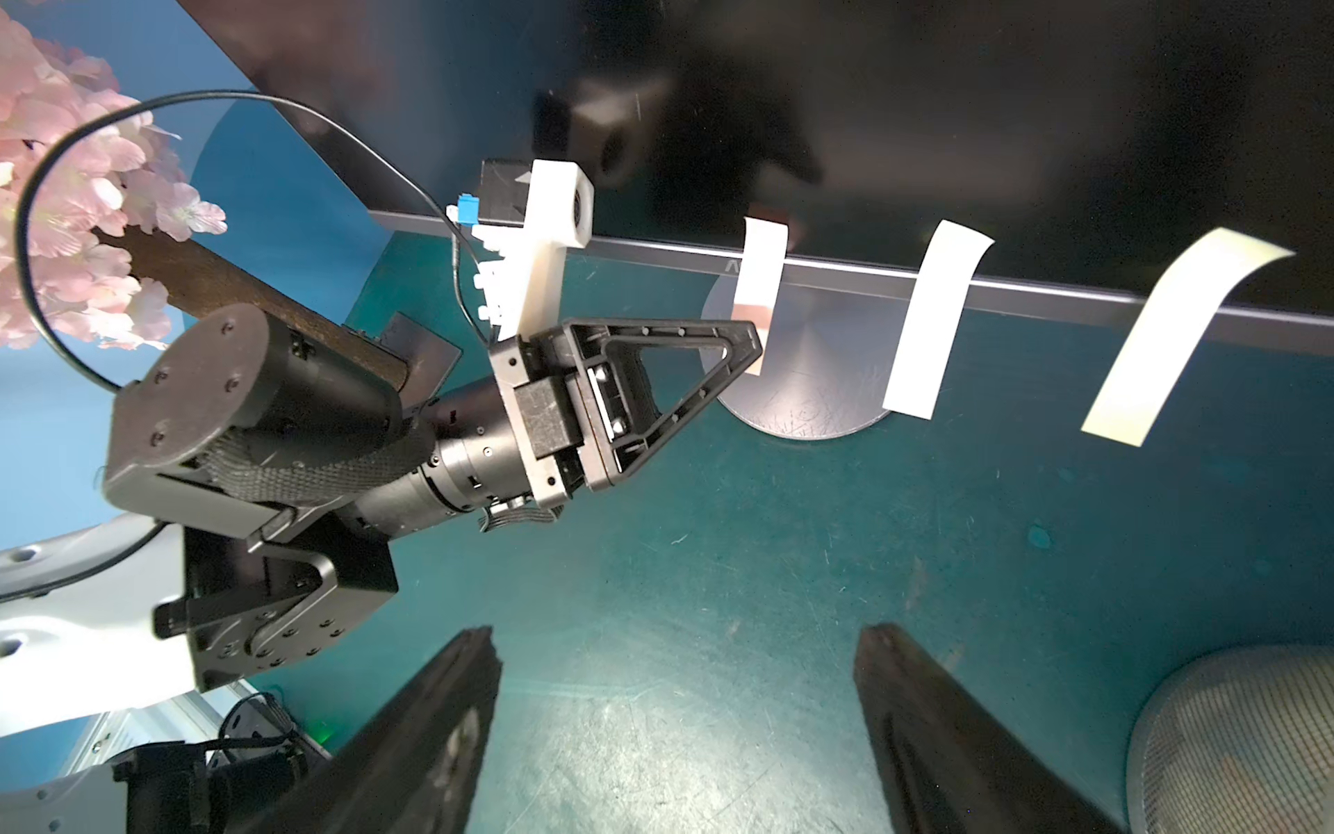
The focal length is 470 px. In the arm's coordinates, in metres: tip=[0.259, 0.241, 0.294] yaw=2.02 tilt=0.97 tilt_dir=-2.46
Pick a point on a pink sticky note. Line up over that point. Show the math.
Pink sticky note: pixel (761, 267)
Where the gripper would land: (794, 653)
Error right in the image ≈ 0.019 m, after correcting for the viewing angle (in raw pixels, the point is left of the landing spot)
Error up in the image ≈ 0.157 m
Image right, in the arm's axes = (cos(yaw), sin(yaw)) = (cos(2.02), sin(2.02)) = (-0.434, 0.901)
Image up, in the arm's axes = (-sin(yaw), cos(yaw)) = (-0.901, -0.434)
Move = error right × image right + error up × image up = 0.019 × (-0.434, 0.901) + 0.157 × (-0.901, -0.434) = (-0.150, -0.051) m
Goal = tip + move = (0.259, 0.241) + (-0.150, -0.051) = (0.109, 0.190) m
Length of the move = √((-0.150)² + (-0.051)²) = 0.158 m
Already lined up (within 0.02 m)? 0.158 ≥ 0.02, so no
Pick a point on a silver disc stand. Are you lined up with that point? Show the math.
Silver disc stand: pixel (809, 375)
Where the gripper would land: (794, 653)
Error right in the image ≈ 0.036 m
Error up in the image ≈ 0.200 m
Image right, in the arm's axes = (cos(yaw), sin(yaw)) = (cos(2.02), sin(2.02)) = (-0.434, 0.901)
Image up, in the arm's axes = (-sin(yaw), cos(yaw)) = (-0.901, -0.434)
Move = error right × image right + error up × image up = 0.036 × (-0.434, 0.901) + 0.200 × (-0.901, -0.434) = (-0.196, -0.054) m
Goal = tip + move = (0.259, 0.241) + (-0.196, -0.054) = (0.063, 0.187) m
Length of the move = √((-0.196)² + (-0.054)²) = 0.203 m
Lined up (within 0.02 m)? 0.203 ≥ 0.02, so no
